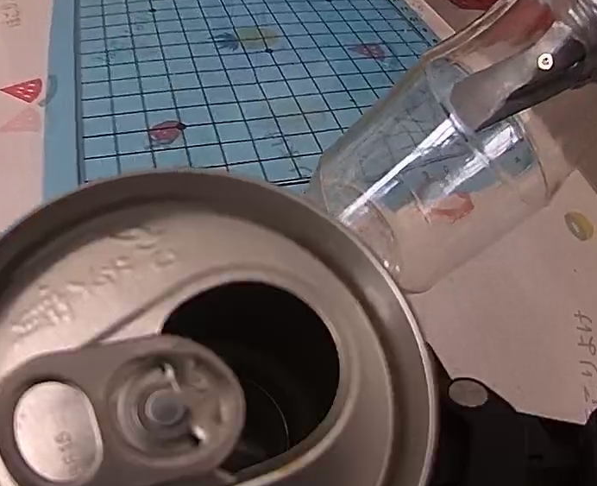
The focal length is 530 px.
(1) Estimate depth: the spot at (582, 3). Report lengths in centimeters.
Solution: Approximately 10.5 cm.
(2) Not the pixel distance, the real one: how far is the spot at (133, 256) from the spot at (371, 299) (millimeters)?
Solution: I get 33 mm.
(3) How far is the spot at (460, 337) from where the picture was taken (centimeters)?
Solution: 28.2 cm or so.
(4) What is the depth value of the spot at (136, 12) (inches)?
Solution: Maybe 16.6 in.
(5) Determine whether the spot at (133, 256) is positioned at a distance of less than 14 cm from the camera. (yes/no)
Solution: Yes.
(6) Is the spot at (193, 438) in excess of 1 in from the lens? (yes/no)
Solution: Yes.
